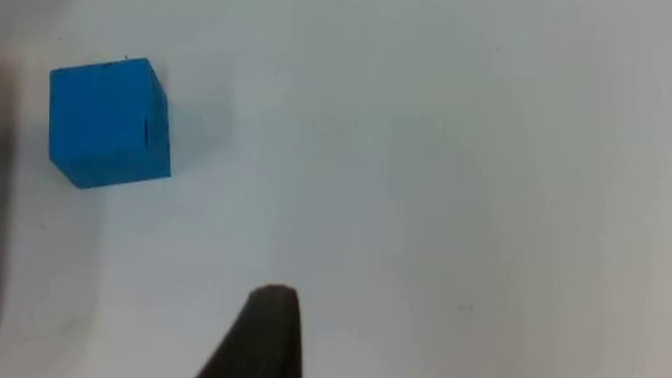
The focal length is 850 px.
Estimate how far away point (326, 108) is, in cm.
47.7
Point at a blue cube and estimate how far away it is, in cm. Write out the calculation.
Pixel: (108, 129)
Edges: (100, 65), (115, 183)
Size in the image = sqrt((115 - 100)**2 + (183 - 65)**2) = 119 px
Physical size ~ 6.4 cm
Distance from the camera = focal length * physical size / size in the image = 850 * 6.4 / 119 = 45.7 cm
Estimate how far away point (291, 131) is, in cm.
47.2
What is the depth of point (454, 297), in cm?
42.9
